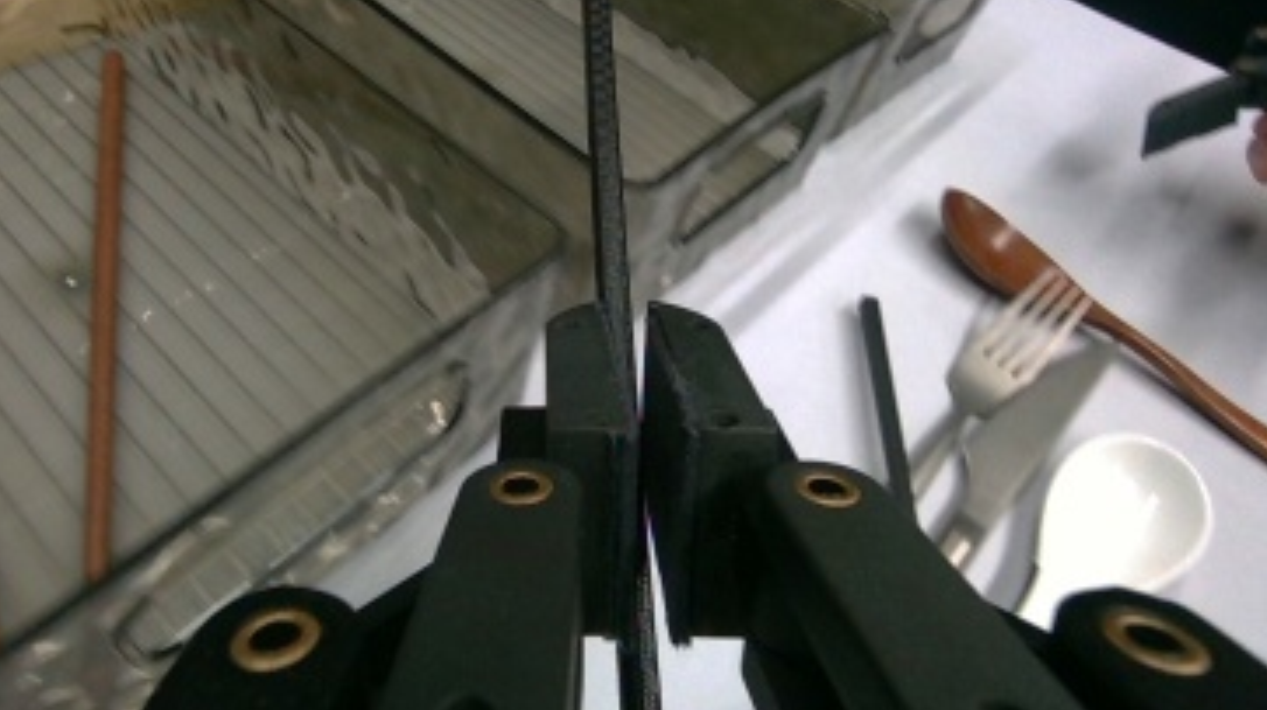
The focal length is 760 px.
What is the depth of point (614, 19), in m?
0.364
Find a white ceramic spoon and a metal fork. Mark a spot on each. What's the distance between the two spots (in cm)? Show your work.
White ceramic spoon: pixel (1128, 519), depth ≈ 23.5 cm
Metal fork: pixel (1006, 351), depth ≈ 28.5 cm
Gap in the image plane ≈ 5.1 cm
Depth gap = 28.5 - 23.5 = 5.0 cm
Straight-line distance = √(gap in the image plane² + depth gap²) = √(5.1² + 5.0²) = 7.1 cm
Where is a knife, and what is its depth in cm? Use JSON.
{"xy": [1009, 445], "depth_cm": 25.6}
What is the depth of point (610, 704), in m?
0.189
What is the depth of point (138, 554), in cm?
11.9
